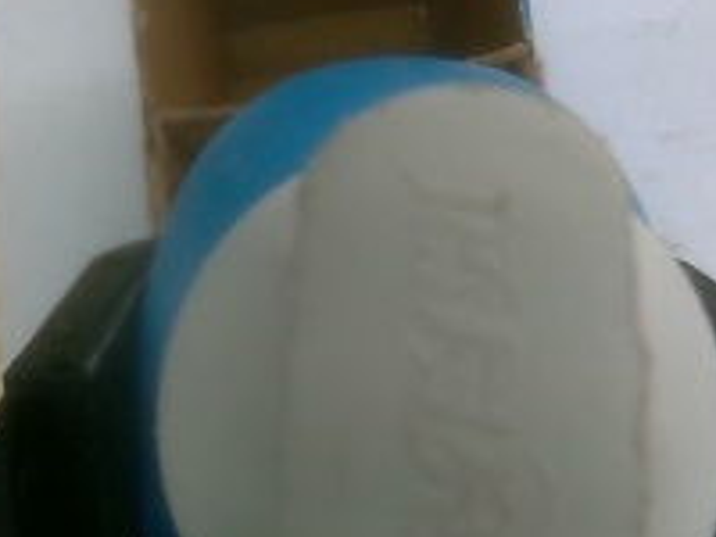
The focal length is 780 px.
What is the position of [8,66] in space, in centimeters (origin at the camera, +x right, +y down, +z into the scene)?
(-17.2, -10.0, 37.1)

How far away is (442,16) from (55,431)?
0.936 feet

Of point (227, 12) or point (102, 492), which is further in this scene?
point (227, 12)

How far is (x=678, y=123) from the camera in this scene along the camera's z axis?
1.175ft

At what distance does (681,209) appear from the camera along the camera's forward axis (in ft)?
1.158

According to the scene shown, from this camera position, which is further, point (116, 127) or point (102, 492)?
point (116, 127)

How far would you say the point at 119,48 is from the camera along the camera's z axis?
14.56 inches

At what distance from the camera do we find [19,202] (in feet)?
1.190

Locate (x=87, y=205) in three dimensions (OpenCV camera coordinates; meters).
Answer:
(-0.128, -0.030, 0.360)

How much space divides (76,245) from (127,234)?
0.025m

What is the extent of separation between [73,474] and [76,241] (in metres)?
0.305

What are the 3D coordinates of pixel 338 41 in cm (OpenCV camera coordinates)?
(-1.0, -10.5, 36.0)

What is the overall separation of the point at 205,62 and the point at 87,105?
10.2cm

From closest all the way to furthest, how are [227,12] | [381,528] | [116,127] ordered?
[381,528] < [227,12] < [116,127]

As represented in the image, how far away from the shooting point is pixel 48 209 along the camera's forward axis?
0.361 meters

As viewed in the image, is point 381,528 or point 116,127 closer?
point 381,528

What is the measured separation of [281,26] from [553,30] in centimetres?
12.6

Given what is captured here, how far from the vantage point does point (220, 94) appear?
1.065 ft

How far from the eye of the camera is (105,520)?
0.247 ft

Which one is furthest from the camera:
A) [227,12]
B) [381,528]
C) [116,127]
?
[116,127]

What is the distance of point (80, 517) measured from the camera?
0.245 ft

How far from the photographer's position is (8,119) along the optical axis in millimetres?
368

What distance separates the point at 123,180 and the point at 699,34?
0.274m
